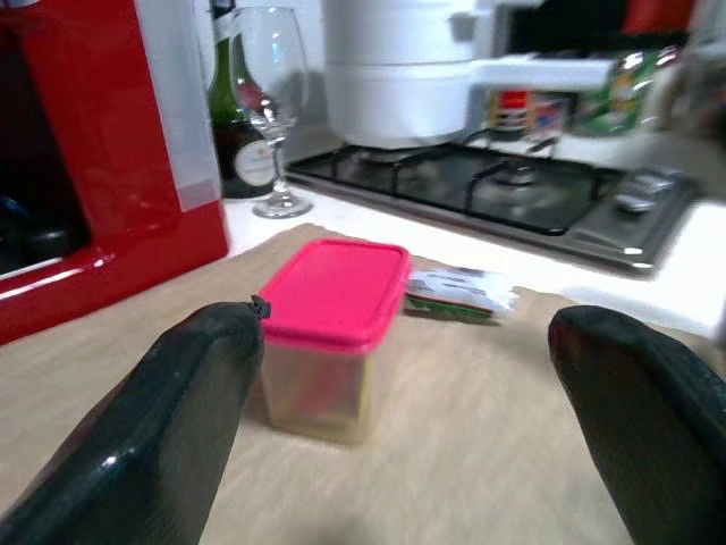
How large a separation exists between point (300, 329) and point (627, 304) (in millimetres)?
250

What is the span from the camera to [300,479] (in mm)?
202

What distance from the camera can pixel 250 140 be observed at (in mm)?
486

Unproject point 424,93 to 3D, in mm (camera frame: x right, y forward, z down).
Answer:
(67, 520, -208)

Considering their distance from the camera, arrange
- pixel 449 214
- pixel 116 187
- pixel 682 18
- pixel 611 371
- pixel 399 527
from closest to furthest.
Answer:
pixel 611 371, pixel 399 527, pixel 116 187, pixel 449 214, pixel 682 18

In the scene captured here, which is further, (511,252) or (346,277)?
(511,252)

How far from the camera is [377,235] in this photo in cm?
44.0

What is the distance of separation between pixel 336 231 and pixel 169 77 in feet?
0.645

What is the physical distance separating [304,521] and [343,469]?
2.8 centimetres

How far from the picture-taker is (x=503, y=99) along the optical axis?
0.722m

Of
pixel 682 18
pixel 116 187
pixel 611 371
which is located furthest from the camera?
pixel 682 18

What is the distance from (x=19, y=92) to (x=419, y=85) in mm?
374

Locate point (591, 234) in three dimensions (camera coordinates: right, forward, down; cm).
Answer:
(19.1, 38.9, -3.7)

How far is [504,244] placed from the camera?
408 millimetres

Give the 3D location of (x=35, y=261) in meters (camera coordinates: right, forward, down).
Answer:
(-0.220, 0.308, -0.011)

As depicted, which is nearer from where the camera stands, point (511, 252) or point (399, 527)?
point (399, 527)

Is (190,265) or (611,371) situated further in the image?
(190,265)

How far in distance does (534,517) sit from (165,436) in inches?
6.86

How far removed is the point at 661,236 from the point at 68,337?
45.7 cm

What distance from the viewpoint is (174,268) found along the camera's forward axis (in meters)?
0.359

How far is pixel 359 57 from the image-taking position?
50.4cm

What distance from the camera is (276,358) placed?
19.8 centimetres

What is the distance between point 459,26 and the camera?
1.670 feet
